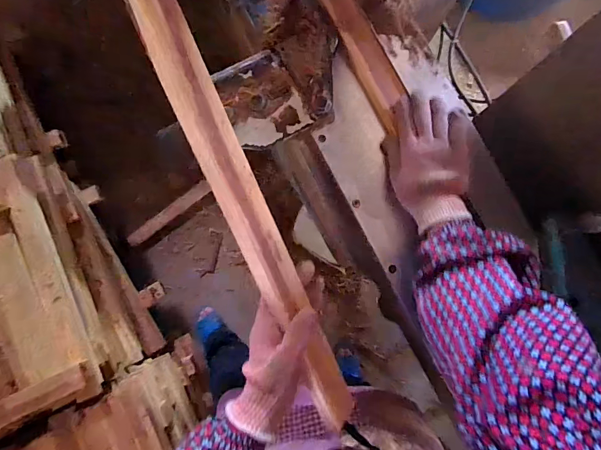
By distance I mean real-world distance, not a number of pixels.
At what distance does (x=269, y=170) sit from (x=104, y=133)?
23.49 inches

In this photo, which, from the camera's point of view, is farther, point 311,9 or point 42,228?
point 42,228

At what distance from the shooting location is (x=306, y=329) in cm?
39.5

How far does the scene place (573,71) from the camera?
43.9 centimetres

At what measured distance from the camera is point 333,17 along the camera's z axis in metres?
0.523

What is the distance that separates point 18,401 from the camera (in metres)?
0.763

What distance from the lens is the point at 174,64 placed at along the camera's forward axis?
331mm

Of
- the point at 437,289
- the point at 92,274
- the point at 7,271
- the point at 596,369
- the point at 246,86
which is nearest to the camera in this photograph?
the point at 596,369

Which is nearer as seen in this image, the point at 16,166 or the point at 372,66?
the point at 372,66

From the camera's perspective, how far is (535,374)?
0.956 ft

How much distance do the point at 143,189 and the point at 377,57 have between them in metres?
1.098

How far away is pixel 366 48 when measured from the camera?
52.2 cm

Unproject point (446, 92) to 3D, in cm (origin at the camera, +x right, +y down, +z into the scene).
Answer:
(19.8, -18.0, 50.3)

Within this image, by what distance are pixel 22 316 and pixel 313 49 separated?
2.533ft

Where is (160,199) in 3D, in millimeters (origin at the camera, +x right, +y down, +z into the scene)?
(-509, -93, 1413)

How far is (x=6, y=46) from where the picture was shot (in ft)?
3.544

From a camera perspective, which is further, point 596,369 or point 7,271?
point 7,271

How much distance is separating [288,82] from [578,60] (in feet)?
1.148

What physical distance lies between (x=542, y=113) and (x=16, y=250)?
0.968 meters

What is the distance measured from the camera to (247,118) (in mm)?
504

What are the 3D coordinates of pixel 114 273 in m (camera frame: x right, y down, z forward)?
(-0.480, 0.125, 1.009)

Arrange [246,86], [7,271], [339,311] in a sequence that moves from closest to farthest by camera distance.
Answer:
1. [246,86]
2. [7,271]
3. [339,311]

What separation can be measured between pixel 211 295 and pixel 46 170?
74.0 cm
